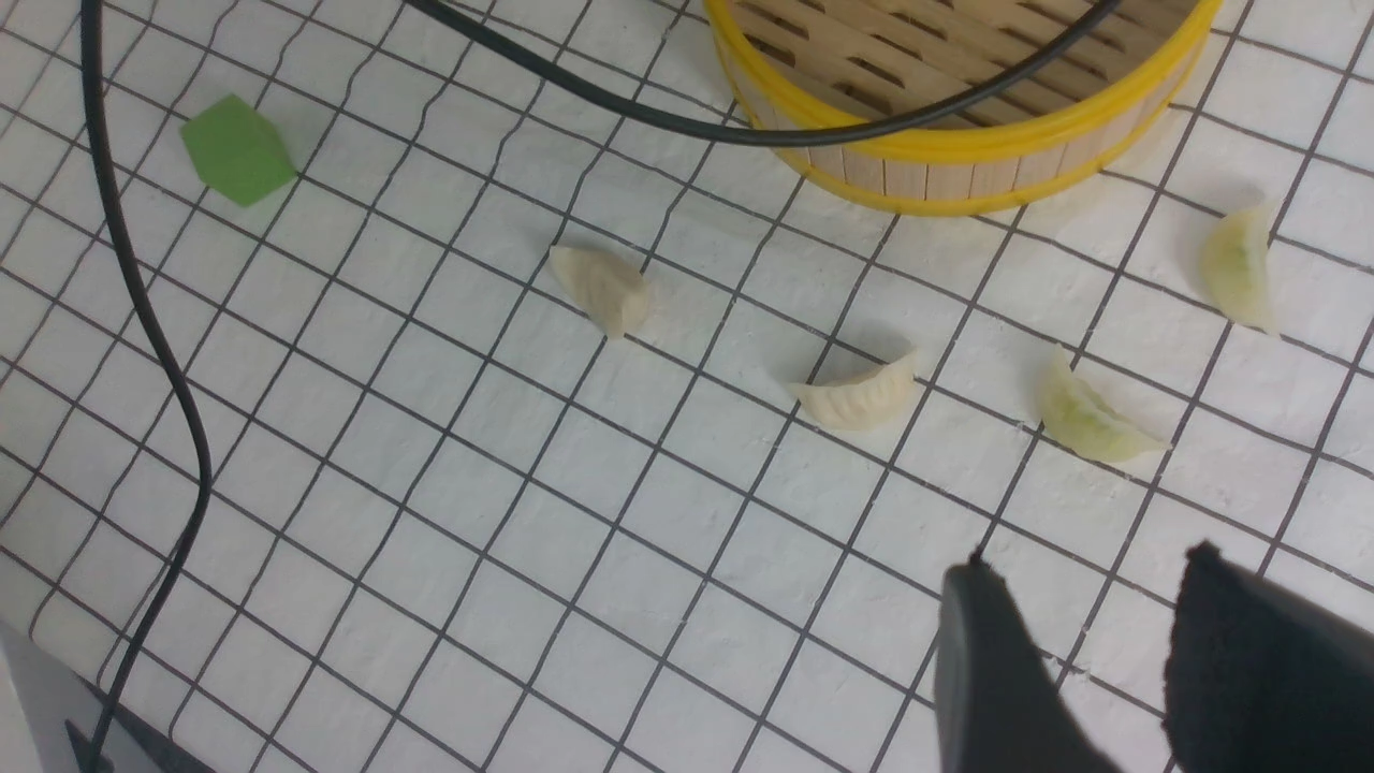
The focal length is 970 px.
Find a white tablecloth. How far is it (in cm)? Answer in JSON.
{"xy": [428, 483], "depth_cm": 46.2}
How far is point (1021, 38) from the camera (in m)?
0.424
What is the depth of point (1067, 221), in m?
0.429
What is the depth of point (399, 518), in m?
0.461
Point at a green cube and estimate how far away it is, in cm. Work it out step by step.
Location: (237, 147)
Opposite edges: (209, 105), (266, 197)
Span in the image = sqrt((266 - 209)^2 + (197 - 105)^2) = 108 px
True span: about 5.2 cm
Distance = focal length * true span / span in the image = 970 * 5.2 / 108 = 46.7 cm
